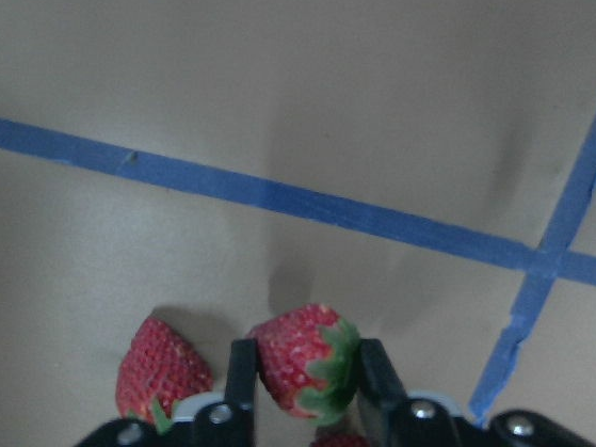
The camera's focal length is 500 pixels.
Find the offset of the strawberry seen at (x=306, y=345) from the fingertip point, expressed in the gripper frame. A rough figure will do.
0.00 m left, 0.02 m up, 0.02 m back
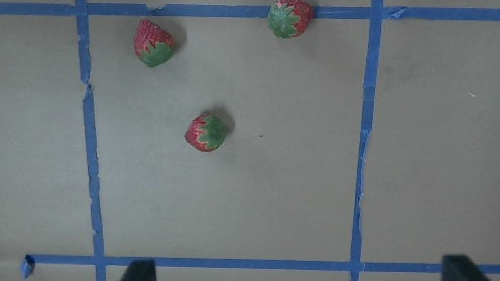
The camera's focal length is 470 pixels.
Find the offset of the strawberry seen at (x=152, y=42) from the fingertip point, expressed in the gripper frame.
A) 0.10 m right, 0.08 m down, 0.21 m forward
B) 0.10 m left, 0.08 m up, 0.21 m forward
C) 0.10 m left, 0.08 m down, 0.21 m forward
D) 0.10 m right, 0.08 m up, 0.21 m forward
B
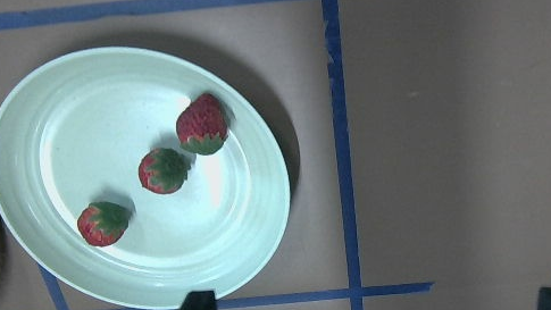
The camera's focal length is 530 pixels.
Find the offset of the plate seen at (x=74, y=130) from the fingertip point, expressed in the gripper frame.
A) 0.19 m right, 0.03 m up, 0.20 m forward
B) 0.19 m left, 0.03 m up, 0.20 m forward
C) 0.19 m left, 0.03 m down, 0.20 m forward
D) 0.19 m right, 0.03 m down, 0.20 m forward
B
